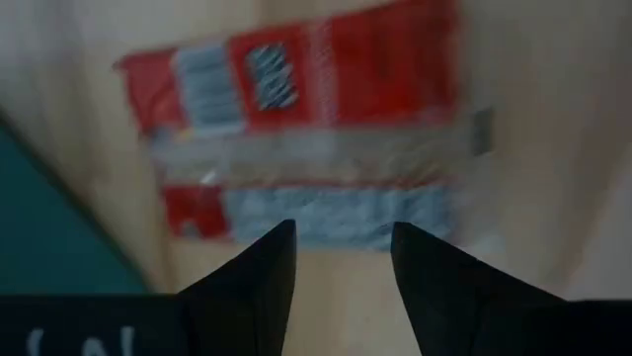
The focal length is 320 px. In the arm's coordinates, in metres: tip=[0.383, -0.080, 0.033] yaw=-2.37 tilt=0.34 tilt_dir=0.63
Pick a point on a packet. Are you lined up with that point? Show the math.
Packet: at (307, 138)
Going straight down, the gripper lands at: (366, 204)
Gap right in the image ≈ -0.027 m
Gap up in the image ≈ 0.027 m
Image right, in the arm's axes = (cos(yaw), sin(yaw)) = (cos(-2.37), sin(-2.37)) = (-0.717, -0.697)
Image up, in the arm's axes = (-sin(yaw), cos(yaw)) = (0.697, -0.717)
Move = gap right × image right + gap up × image up = -0.027 × (-0.717, -0.697) + 0.027 × (0.697, -0.717) = (0.038, -0.001) m
Goal = tip + move = (0.383, -0.080) + (0.038, -0.001) = (0.421, -0.081) m
Length of the move = √(0.038² + (-0.001)²) = 0.038 m
Lined up (within 0.02 m)? 0.038 ≥ 0.02, so no
